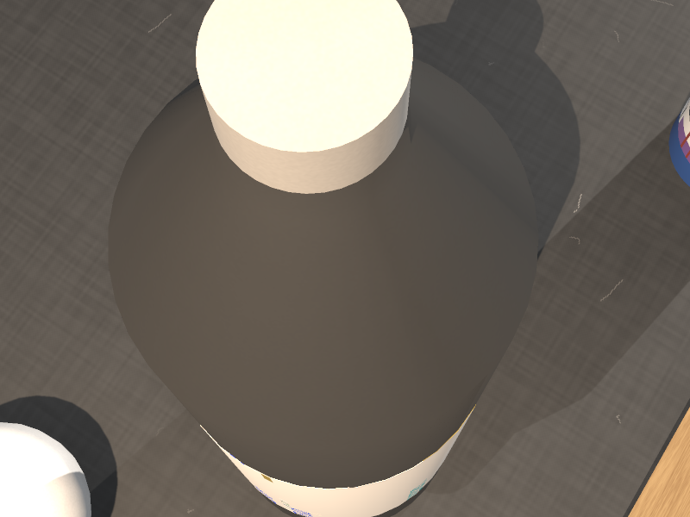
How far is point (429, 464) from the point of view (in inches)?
12.53

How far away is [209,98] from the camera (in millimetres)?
154

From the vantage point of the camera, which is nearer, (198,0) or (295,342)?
(295,342)

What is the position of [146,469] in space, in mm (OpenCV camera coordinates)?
(-79, 84, 447)

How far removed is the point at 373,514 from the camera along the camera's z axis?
395mm

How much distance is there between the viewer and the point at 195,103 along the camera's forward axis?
0.652 feet

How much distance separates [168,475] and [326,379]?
0.855 ft

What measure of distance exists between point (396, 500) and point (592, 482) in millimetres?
108

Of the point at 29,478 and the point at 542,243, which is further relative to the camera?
the point at 542,243

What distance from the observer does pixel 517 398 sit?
45.4 centimetres

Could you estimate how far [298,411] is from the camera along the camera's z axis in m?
0.21

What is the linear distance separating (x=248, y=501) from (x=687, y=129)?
231mm

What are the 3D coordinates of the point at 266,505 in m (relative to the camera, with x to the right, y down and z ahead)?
(-0.031, 0.097, 0.443)

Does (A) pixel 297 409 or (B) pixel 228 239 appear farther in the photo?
(A) pixel 297 409

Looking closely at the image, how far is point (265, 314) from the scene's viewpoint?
193 millimetres

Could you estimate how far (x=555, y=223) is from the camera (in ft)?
1.56

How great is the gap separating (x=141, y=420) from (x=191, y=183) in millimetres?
282

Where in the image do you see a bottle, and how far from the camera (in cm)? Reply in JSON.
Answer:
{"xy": [323, 252], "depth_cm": 18.0}
